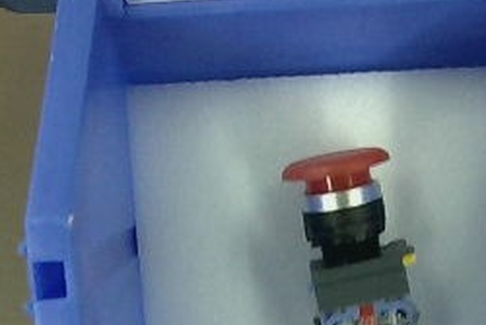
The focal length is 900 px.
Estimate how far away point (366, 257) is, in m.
0.328
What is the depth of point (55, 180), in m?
0.253
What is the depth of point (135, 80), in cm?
34.4
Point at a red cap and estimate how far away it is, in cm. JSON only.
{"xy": [339, 170], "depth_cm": 32.5}
